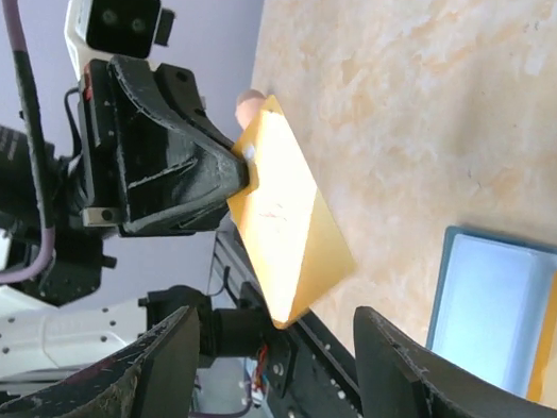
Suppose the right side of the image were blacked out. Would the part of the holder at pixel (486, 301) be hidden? yes
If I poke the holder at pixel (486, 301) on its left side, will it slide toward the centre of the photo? no
